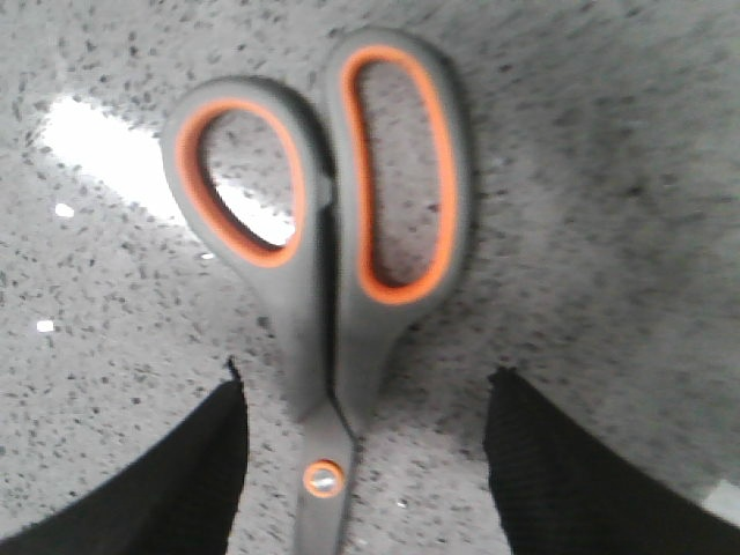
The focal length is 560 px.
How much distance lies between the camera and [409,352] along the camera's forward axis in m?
0.160

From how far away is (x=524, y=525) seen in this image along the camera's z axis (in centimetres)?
9.8

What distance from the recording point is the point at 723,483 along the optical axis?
166mm

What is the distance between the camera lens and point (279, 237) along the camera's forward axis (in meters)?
0.152

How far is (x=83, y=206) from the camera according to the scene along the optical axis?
153 mm

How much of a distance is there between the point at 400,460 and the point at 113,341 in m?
0.089

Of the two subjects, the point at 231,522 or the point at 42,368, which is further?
the point at 42,368

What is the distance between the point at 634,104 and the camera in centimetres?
14.8

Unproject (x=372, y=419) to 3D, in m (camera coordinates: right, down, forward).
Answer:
(0.000, 0.044, 0.164)

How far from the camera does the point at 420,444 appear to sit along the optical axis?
0.542 feet

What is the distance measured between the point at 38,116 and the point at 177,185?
4.2 cm

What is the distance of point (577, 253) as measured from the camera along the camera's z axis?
155mm

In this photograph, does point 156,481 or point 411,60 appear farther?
point 411,60

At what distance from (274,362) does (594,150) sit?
0.104 m

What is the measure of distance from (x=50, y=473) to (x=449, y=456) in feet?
0.385

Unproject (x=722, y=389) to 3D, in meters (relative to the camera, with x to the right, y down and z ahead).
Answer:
(0.098, 0.035, 0.161)

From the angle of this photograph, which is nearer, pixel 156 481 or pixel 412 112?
pixel 156 481

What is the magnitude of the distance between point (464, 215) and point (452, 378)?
0.048 meters

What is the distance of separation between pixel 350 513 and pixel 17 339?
10.8cm

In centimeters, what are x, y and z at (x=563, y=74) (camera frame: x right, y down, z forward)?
(4.9, -4.9, 14.7)

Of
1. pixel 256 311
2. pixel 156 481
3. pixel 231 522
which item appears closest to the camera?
pixel 156 481

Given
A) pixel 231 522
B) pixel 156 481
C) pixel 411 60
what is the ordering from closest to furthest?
pixel 156 481 < pixel 231 522 < pixel 411 60

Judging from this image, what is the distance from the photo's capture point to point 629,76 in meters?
0.147
